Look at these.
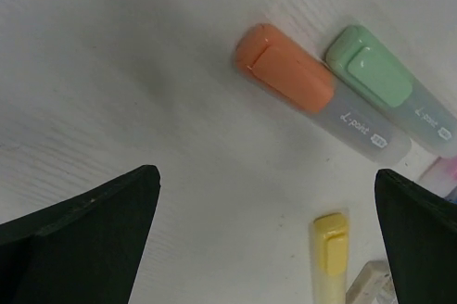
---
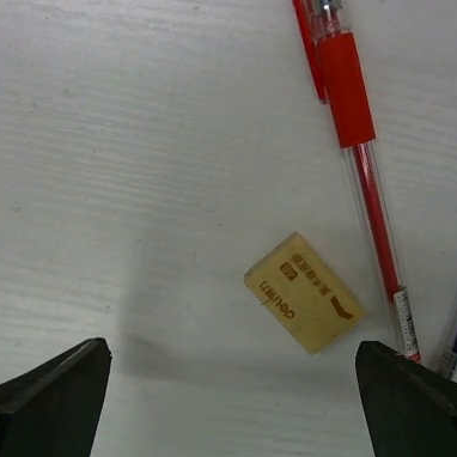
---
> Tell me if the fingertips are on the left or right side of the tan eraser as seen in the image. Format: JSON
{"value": "left"}
